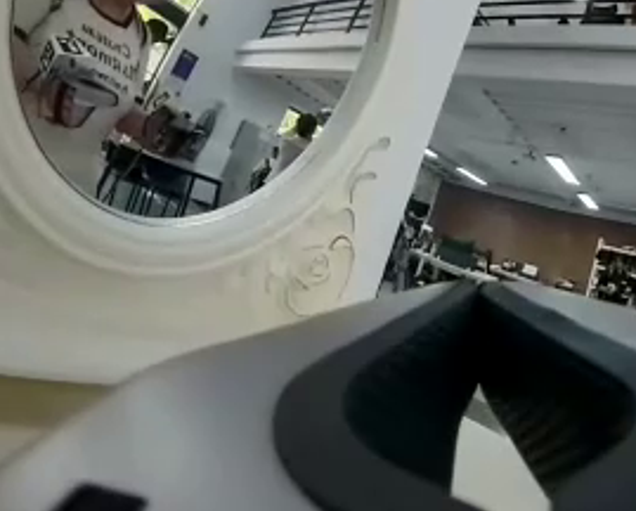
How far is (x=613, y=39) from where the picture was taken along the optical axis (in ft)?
4.98

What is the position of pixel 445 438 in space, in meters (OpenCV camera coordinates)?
(0.032, 0.056, 0.105)

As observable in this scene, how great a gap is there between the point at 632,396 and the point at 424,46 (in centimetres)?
66.4

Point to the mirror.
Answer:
(185, 22)

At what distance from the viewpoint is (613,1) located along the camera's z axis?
1.65m

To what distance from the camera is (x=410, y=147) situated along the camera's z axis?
2.133ft

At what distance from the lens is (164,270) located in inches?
16.85

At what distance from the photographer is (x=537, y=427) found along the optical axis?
8.5cm

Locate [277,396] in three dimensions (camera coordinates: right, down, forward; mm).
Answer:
(-8, 26, 72)

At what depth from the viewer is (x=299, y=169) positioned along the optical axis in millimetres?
520

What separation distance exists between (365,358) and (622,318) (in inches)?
2.43

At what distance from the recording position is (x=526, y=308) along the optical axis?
0.287ft

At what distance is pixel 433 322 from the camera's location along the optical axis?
95 mm
